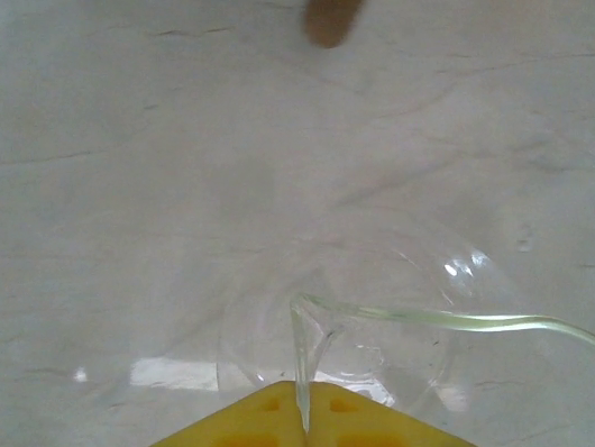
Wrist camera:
- what is distance between pixel [410, 84] and pixel [75, 253]
Measure in m. Number only.
= 0.158
- How far does pixel [478, 443] lie from the point of view of this shot (m)? Number only.
= 0.212
- Ranking pixel [490, 399] and pixel [159, 122] by distance from the camera, which comes out farther?
= pixel [490, 399]
- Less than 0.1m between the lens and pixel [410, 84]?
= nope
- Estimate the real-world distance between pixel [477, 384] and pixel [143, 6]. Measure in m. Number only.
= 0.223
- Of pixel [477, 384] and pixel [143, 6], is the latter farther from the camera?
= nope
- What distance is there between pixel [490, 399] and pixel [478, 443] (m)? Number only.
= 0.023
- What's the distance to pixel [75, 253] from the camera position (m)? Number only.
= 0.181
